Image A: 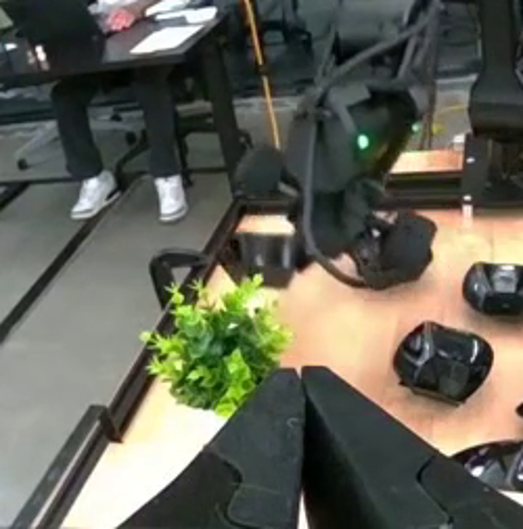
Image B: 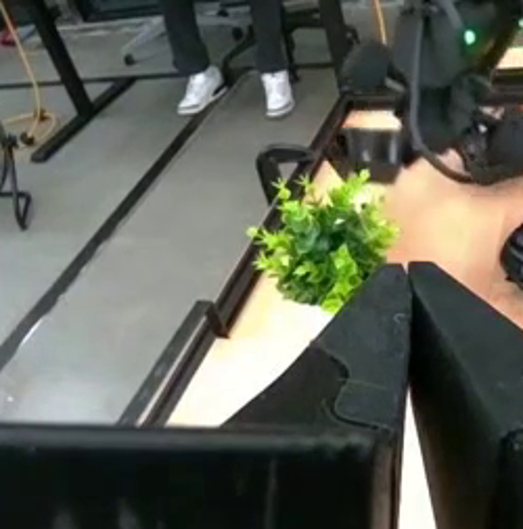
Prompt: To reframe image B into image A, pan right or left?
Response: right

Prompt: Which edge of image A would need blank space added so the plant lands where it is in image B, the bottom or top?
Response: bottom

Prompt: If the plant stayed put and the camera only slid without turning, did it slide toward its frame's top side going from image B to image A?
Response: yes

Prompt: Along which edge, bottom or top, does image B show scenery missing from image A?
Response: bottom

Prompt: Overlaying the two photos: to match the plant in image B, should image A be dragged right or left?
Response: right

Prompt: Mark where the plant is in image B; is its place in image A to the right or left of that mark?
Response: left

